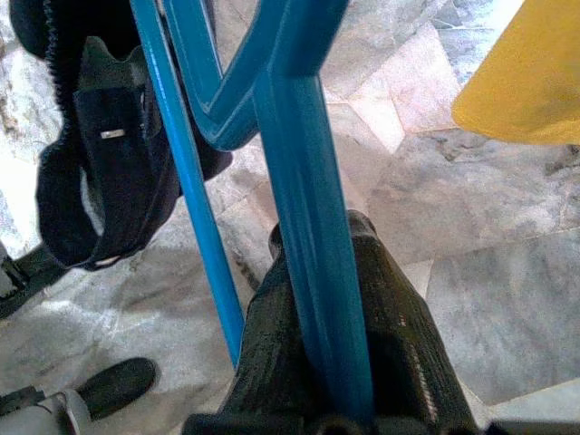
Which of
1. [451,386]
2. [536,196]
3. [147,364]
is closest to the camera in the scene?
[451,386]

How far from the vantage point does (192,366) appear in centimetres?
64.6

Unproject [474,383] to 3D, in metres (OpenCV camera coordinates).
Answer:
(0.364, 0.335, 0.722)

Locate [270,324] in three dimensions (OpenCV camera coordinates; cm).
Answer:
(-0.3, 1.9, 6.3)

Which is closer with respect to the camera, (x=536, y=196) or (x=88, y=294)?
(x=88, y=294)

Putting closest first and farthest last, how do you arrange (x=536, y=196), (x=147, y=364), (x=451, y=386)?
(x=451, y=386) → (x=147, y=364) → (x=536, y=196)

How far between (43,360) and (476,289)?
829 millimetres

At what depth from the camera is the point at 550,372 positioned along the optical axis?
757 mm

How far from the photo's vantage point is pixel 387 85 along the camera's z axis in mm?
900

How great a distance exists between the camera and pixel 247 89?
0.065 m

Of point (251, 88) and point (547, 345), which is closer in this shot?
point (251, 88)

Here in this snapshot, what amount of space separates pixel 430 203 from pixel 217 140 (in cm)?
81.1

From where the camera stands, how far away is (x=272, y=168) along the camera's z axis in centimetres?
6.0

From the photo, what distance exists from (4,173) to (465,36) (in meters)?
1.140

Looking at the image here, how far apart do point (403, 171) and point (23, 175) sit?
0.778m

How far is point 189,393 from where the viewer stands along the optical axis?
634mm

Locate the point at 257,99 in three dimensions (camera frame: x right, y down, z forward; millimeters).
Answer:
(-6, -20, 63)

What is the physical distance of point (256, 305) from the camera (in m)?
0.068

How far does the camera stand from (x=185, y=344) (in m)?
0.654

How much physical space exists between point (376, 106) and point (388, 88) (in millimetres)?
65

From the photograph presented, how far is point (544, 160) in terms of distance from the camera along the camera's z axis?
917 millimetres

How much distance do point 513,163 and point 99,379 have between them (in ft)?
3.266

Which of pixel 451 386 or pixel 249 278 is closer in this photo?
pixel 451 386
